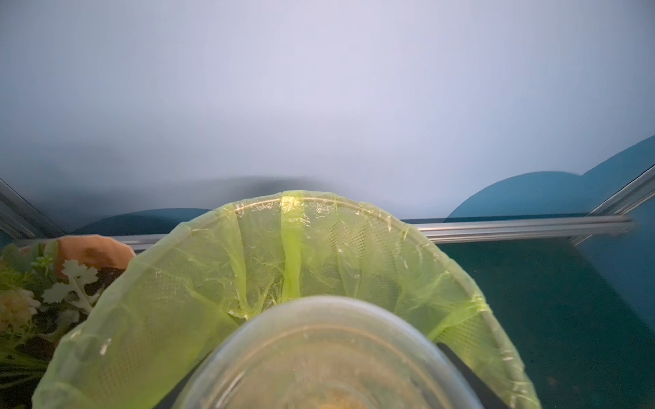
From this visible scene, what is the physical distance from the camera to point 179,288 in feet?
0.58

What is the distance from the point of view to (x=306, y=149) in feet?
1.08

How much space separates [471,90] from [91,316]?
0.41 meters

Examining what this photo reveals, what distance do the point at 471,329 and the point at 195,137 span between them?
13.75 inches

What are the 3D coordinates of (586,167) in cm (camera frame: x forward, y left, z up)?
(42.0, -48.3, 9.0)

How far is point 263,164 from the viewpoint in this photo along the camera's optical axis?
0.34 m

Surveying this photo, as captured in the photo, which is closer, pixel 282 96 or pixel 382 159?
pixel 282 96

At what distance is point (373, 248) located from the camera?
211mm

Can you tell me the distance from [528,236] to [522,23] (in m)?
0.47

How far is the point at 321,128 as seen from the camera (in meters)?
0.31

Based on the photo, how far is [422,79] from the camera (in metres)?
0.27

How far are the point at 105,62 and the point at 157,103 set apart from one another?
0.05 m

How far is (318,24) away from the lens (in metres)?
0.23

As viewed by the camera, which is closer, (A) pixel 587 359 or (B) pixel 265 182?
(B) pixel 265 182

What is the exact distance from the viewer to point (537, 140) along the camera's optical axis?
36.0cm

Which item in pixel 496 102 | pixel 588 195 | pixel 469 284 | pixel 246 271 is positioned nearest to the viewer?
pixel 469 284

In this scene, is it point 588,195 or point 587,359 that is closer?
point 587,359

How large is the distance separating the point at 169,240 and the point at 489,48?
36.2cm

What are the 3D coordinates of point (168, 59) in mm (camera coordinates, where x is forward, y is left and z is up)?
(234, 158, 153)

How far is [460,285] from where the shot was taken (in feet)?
0.57

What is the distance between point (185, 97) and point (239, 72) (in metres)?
0.07

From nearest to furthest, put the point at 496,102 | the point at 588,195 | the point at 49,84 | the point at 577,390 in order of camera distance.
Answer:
the point at 49,84, the point at 496,102, the point at 577,390, the point at 588,195

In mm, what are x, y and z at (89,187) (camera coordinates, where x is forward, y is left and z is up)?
(329, 335, 44)
